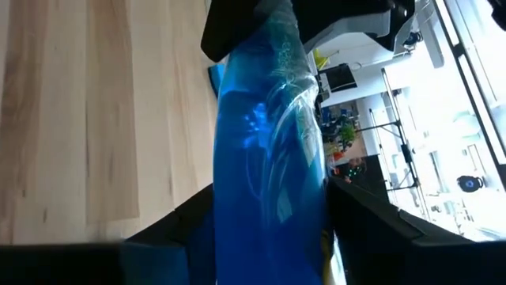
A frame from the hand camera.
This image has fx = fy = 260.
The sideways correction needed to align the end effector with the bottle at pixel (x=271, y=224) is 0.6 centimetres left.
